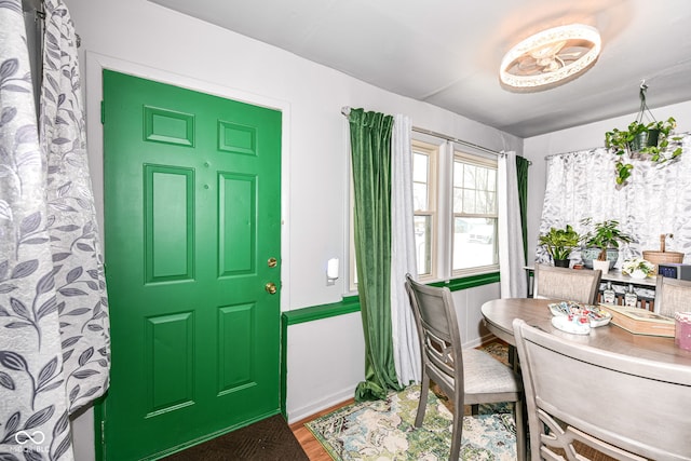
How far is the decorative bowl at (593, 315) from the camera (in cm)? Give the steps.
Endpoints: (549, 304), (609, 323)
Actual size: about 33.8 cm
Size in pixels = sqrt((609 - 549)^2 + (323 - 304)^2) = 63 px
Focal length: about 290 px
Depth = focal length * actual size / size in pixels = 290 * 33.8 / 63 = 155.6 cm
